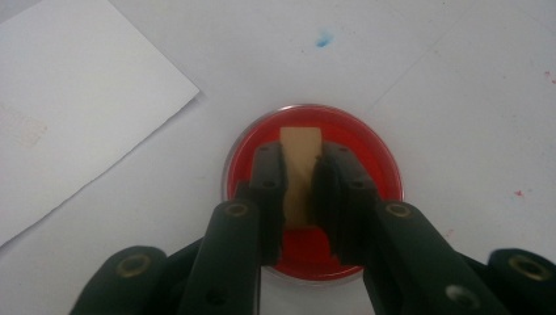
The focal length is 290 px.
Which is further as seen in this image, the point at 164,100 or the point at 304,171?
the point at 164,100

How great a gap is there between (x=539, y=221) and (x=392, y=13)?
0.138 m

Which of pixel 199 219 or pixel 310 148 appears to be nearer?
pixel 310 148

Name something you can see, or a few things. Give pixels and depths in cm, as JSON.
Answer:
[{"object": "tan wooden block", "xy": [299, 172], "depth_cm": 10.4}, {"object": "round red shallow dish", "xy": [304, 251], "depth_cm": 11.3}]

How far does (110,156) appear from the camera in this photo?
13.2cm

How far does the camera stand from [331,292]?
12.3cm

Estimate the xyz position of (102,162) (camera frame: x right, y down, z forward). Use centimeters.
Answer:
(-8.1, 0.2, 13.1)

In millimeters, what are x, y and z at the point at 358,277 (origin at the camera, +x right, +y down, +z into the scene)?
(36, 52, 125)

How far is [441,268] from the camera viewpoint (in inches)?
2.15

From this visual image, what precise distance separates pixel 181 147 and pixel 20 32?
0.109 meters

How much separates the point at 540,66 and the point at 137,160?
0.770ft

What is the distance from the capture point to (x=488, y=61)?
0.169 metres

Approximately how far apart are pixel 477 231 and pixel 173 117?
159 mm

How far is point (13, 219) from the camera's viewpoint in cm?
12.1

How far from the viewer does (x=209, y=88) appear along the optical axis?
0.483 feet

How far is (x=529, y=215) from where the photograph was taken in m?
0.142

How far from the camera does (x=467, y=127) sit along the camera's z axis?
6.04 inches

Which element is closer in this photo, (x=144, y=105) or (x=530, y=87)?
(x=144, y=105)
